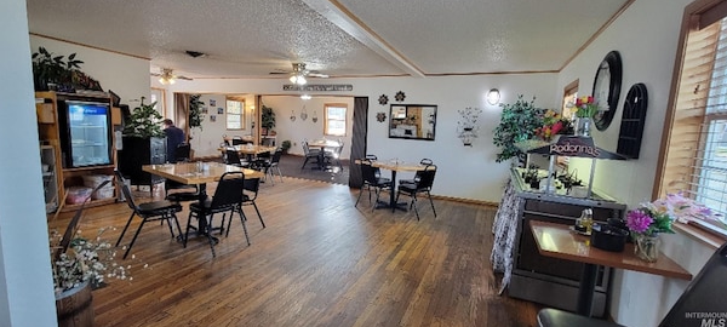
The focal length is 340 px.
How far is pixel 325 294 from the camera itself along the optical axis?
271cm

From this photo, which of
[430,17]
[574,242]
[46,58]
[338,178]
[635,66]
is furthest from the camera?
[338,178]

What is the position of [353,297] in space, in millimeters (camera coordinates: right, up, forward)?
(-85, -1076, 2708)

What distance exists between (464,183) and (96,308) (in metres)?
5.52

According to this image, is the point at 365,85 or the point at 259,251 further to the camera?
the point at 365,85

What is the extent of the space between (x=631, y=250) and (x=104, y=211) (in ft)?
18.9

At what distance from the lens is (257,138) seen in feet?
30.5

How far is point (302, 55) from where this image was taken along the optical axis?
4.92 metres

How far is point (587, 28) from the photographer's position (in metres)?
3.23

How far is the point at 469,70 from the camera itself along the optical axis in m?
5.83

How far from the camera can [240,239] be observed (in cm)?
384

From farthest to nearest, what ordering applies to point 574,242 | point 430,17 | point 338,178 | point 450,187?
point 338,178, point 450,187, point 430,17, point 574,242

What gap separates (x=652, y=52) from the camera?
2.18 metres

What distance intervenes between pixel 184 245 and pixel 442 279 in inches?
105

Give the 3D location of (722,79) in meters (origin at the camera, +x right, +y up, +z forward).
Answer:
(1.69, 0.40, 1.63)

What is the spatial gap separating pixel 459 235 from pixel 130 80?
224 inches

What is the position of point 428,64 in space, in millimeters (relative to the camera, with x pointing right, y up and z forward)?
(1017, 1556, 5377)

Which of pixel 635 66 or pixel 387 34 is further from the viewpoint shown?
pixel 387 34

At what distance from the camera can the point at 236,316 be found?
7.72 ft

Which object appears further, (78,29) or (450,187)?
(450,187)

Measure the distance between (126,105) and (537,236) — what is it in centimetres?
606

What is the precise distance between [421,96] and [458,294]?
4.37m

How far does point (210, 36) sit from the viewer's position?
4.08 m
